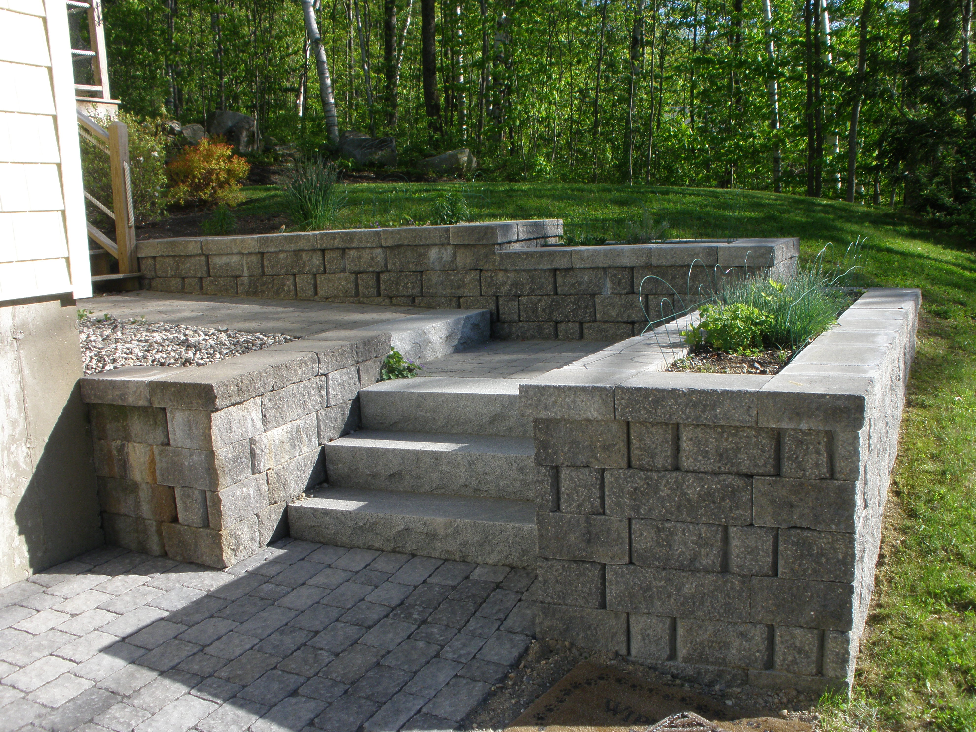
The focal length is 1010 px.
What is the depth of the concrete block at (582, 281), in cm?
583.0
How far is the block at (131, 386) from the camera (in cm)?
409.2
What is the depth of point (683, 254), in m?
5.563
